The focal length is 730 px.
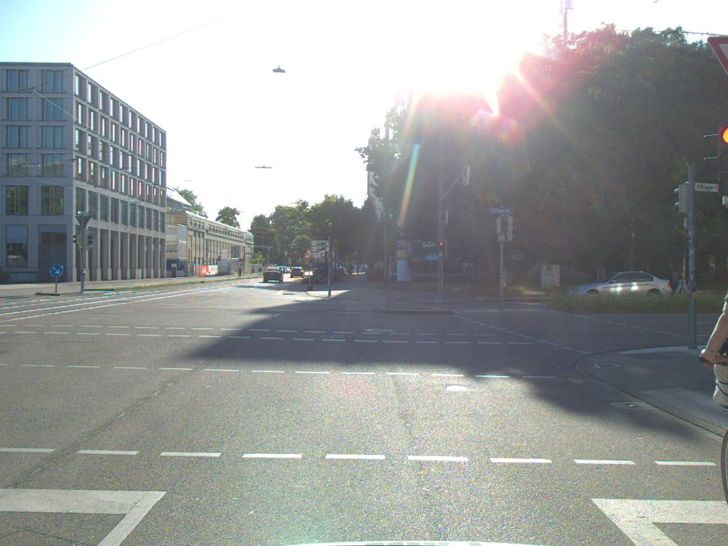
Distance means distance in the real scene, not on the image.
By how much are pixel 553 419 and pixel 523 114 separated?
37.0 meters

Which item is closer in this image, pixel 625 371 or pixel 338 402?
pixel 338 402

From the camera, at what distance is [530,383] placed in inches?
415

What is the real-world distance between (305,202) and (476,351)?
6602 cm

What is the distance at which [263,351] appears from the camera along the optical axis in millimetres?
13848

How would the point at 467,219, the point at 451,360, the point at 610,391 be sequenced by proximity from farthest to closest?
the point at 467,219 → the point at 451,360 → the point at 610,391

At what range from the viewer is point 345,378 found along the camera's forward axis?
10586 millimetres

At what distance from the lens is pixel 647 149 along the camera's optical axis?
42163mm

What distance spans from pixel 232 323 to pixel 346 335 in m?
4.08

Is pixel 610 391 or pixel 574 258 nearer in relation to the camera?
pixel 610 391

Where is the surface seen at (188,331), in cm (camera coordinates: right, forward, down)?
(-414, 1745, 132)

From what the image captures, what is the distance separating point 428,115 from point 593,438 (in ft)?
143

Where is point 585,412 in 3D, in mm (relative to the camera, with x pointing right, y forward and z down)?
(2538, 8363, 1524)

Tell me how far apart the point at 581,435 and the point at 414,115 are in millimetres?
45203

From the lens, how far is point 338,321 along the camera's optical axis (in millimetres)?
21212

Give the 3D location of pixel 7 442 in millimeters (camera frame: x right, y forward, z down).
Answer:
(-3160, 6616, 1436)

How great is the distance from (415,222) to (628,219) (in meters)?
16.6

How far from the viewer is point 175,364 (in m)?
12.0

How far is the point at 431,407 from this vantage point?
28.0 feet

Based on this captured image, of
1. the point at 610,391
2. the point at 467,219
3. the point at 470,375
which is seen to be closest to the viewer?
the point at 610,391

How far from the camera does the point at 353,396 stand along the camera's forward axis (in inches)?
369

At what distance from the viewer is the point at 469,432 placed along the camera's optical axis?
23.4ft
